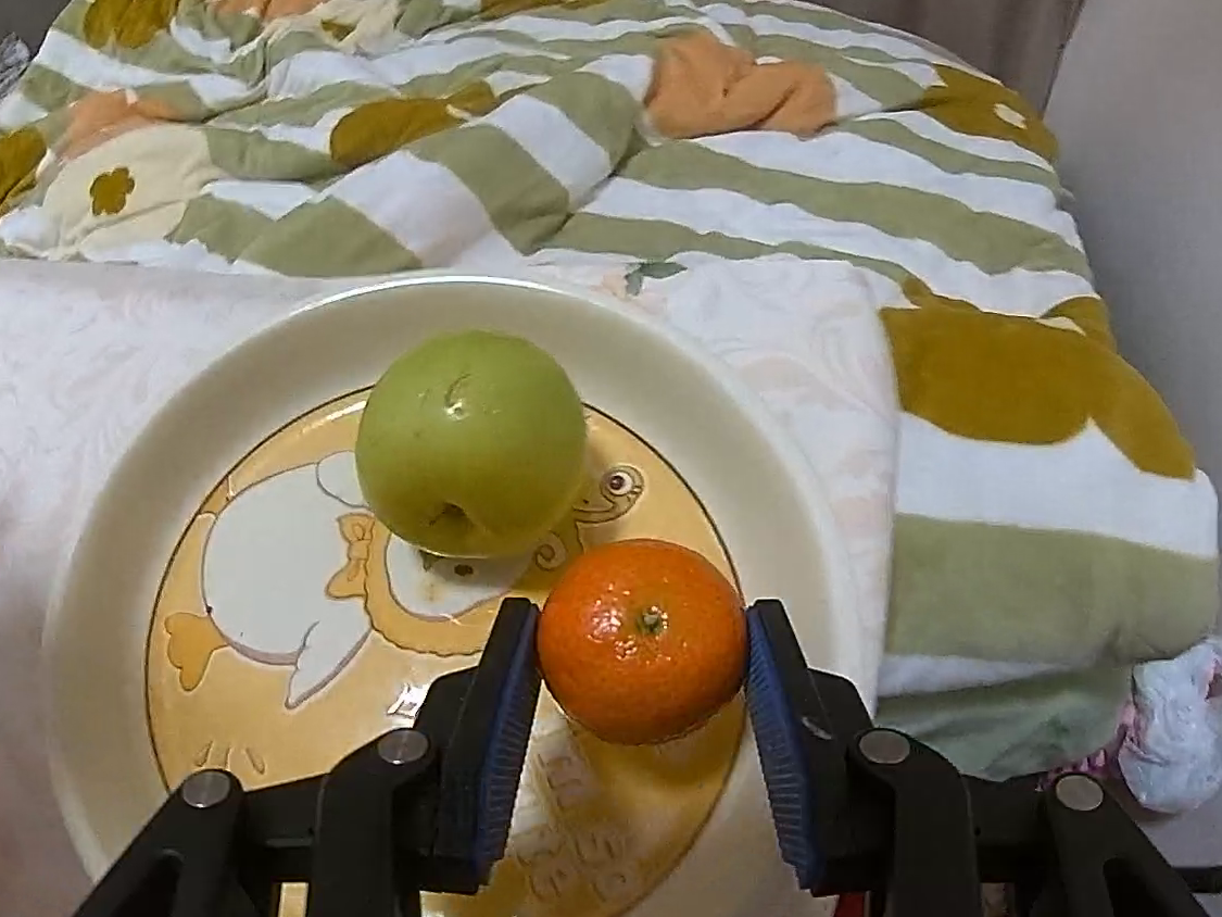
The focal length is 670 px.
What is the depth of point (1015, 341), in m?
0.35
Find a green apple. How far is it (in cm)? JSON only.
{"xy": [470, 456], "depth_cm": 13.0}
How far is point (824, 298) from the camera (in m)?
0.22
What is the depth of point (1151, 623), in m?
0.28
